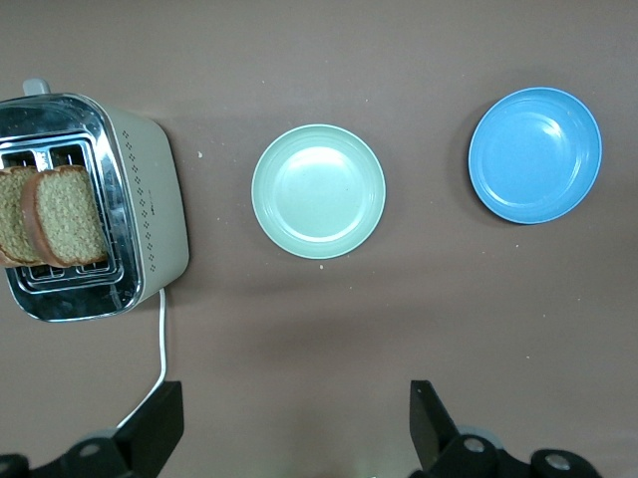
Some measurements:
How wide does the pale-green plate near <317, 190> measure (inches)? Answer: About 7.8 inches.
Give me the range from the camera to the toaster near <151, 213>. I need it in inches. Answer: The depth is 18.6 inches.
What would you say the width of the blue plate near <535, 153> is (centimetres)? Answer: Looks like 19.9 centimetres.
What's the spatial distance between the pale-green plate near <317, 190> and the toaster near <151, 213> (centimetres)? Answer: approx 23.9 centimetres
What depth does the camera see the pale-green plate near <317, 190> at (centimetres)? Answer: About 59.1 centimetres from the camera.
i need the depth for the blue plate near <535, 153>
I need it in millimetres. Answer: That's 579 millimetres.
